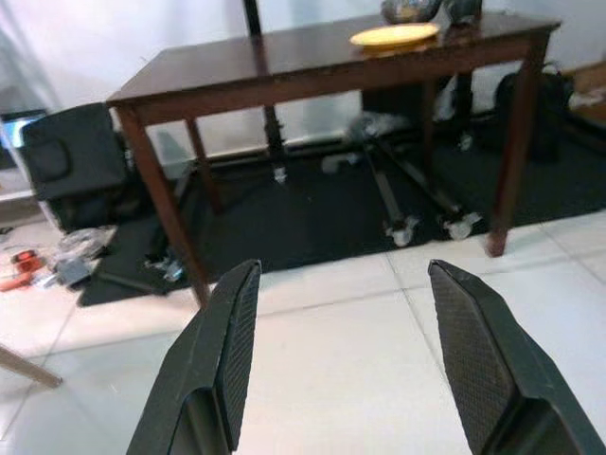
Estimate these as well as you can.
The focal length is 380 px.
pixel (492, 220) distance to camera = 104.6 centimetres
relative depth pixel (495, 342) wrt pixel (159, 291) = -110.5 centimetres
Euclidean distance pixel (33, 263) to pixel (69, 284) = 19.9 centimetres
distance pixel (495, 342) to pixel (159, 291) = 122.1 centimetres
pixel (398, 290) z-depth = 105.3 centimetres
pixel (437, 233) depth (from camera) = 118.7 centimetres
